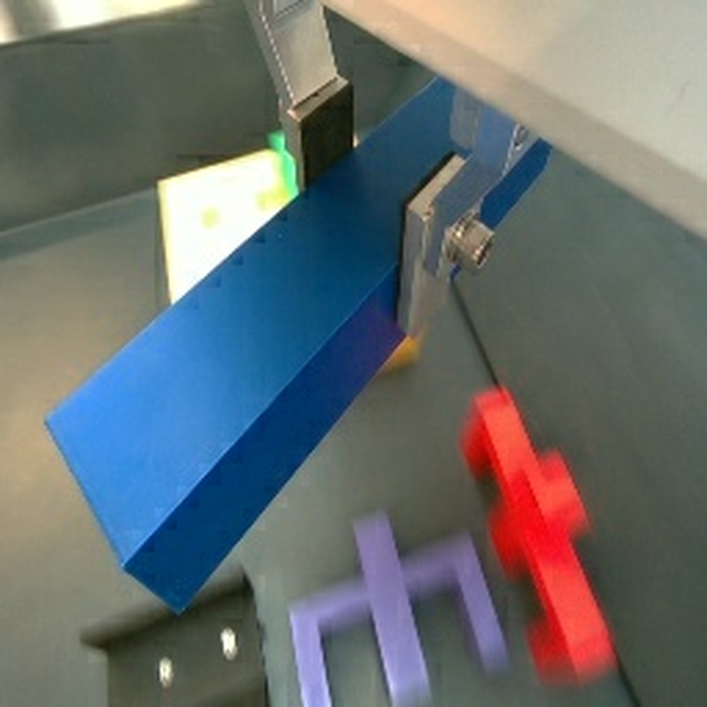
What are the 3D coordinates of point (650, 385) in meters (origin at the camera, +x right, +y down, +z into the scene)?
(0.248, 0.020, 0.347)

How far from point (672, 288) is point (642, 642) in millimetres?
211

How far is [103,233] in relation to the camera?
0.55m

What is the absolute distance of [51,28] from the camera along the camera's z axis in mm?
466

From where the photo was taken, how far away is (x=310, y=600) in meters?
0.37

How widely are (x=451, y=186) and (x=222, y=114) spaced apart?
0.52m

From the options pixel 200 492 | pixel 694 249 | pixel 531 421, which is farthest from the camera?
pixel 531 421

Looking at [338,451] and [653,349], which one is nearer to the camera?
[653,349]

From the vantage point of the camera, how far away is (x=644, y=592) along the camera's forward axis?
33.7cm

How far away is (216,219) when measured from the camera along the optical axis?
18.96 inches

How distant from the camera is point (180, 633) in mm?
351

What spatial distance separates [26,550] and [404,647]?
339 mm

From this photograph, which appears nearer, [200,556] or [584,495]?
[200,556]

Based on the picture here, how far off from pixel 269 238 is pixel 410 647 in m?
0.28

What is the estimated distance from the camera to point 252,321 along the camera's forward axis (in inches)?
4.85

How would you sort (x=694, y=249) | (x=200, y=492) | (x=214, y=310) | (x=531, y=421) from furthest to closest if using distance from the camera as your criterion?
(x=531, y=421), (x=694, y=249), (x=214, y=310), (x=200, y=492)

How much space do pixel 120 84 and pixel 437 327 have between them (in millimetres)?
428

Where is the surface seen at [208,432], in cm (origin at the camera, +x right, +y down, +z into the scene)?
(-3.4, 1.5, 10.7)

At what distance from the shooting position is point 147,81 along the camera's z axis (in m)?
0.51

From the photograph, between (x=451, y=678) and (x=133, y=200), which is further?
(x=133, y=200)

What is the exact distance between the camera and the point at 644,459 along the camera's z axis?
0.35m

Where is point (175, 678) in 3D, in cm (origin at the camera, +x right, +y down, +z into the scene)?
(-13.5, 19.3, 33.8)

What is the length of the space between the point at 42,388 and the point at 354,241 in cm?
45.5
